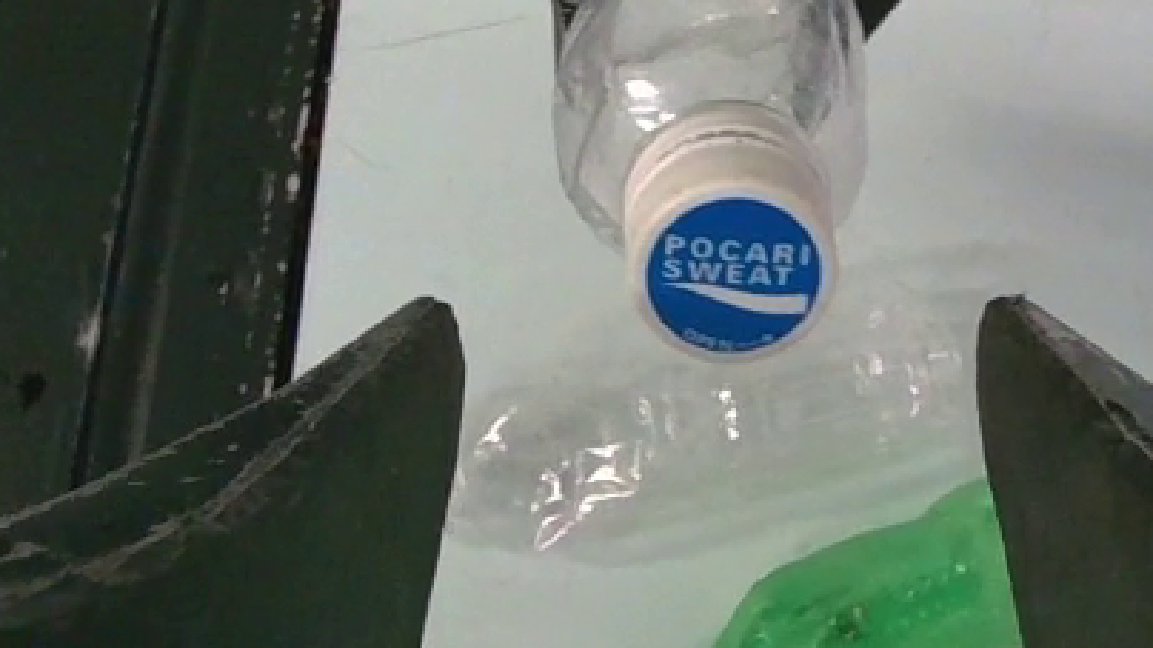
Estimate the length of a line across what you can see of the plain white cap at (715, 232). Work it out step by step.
Physical size ≈ 2.8 cm
Edges: (626, 243), (830, 220)
Size in the image = sqrt((830 - 626)^2 + (243 - 220)^2) = 205 px
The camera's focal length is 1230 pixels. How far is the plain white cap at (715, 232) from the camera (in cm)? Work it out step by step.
Distance from the camera = focal length * physical size / size in the image = 1230 * 2.8 / 205 = 16.8 cm
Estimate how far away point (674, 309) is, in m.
0.169
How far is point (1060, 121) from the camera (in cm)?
55.3
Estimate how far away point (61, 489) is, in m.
0.407
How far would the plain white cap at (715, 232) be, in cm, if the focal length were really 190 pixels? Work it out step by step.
Distance from the camera = focal length * physical size / size in the image = 190 * 2.8 / 205 = 2.6 cm
